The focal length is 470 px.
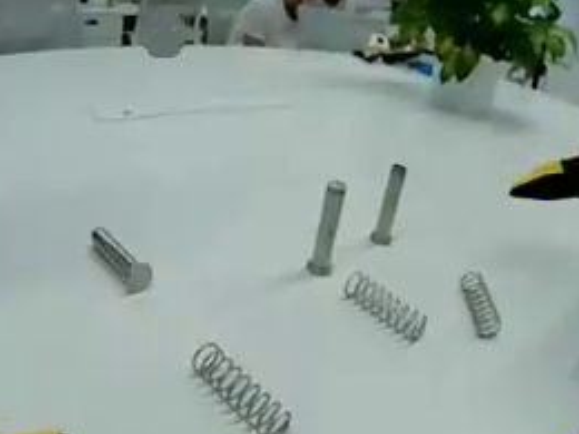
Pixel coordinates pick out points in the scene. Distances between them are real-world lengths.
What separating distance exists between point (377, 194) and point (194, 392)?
0.278 metres

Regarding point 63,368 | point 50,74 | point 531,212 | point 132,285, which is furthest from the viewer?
point 50,74

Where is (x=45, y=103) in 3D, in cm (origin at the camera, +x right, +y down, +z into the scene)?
(-32.8, -15.2, 55.9)

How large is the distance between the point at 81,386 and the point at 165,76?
0.687m

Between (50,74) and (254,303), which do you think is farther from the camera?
(50,74)

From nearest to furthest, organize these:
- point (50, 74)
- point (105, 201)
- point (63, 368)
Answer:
point (63, 368)
point (105, 201)
point (50, 74)

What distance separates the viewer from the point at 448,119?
0.804 meters

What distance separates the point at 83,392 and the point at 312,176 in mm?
305

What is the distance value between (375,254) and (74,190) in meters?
0.237

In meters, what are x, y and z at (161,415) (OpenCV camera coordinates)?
(-0.054, 0.081, 0.178)

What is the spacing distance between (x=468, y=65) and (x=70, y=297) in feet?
2.611

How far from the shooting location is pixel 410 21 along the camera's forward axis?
0.872 meters

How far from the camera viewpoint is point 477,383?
8.50 inches

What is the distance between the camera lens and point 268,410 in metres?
0.189

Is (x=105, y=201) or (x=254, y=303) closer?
(x=254, y=303)

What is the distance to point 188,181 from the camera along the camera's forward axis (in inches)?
15.37

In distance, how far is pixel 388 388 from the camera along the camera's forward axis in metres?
0.209

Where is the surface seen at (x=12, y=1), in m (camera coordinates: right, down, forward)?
(-0.819, -0.627, 1.097)

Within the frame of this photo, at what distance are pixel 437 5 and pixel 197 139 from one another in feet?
1.859

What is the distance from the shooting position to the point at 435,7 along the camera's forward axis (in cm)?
78.9

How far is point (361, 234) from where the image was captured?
0.348 metres

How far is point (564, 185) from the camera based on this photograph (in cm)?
30.6

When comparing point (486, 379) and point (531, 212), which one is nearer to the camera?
point (486, 379)
